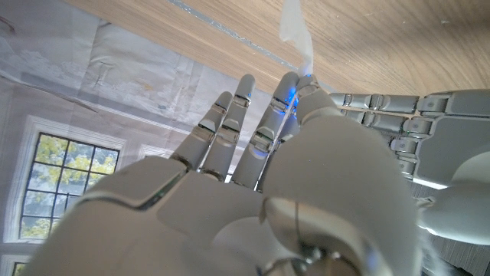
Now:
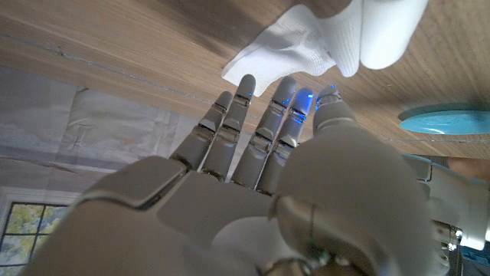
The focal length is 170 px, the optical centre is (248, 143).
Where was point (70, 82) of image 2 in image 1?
[91, 11]
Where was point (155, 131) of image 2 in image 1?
[177, 81]
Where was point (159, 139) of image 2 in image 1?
[180, 91]
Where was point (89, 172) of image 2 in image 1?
[109, 113]
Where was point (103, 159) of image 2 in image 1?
[124, 102]
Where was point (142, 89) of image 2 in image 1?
[163, 16]
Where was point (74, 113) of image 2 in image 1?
[96, 49]
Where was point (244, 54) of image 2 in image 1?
out of view
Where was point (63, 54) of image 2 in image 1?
out of view
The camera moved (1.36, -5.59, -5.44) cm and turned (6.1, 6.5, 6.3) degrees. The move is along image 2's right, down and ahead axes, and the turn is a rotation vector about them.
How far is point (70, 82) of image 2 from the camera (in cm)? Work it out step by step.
Same point in image 1: (91, 11)
Lens distortion: small, but non-square pixels can throw off triangulation
Estimated depth ≈ 43.5 cm
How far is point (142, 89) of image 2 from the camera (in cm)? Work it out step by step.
Same point in image 1: (163, 16)
Lens distortion: small, but non-square pixels can throw off triangulation
Estimated depth ≈ 37.4 cm
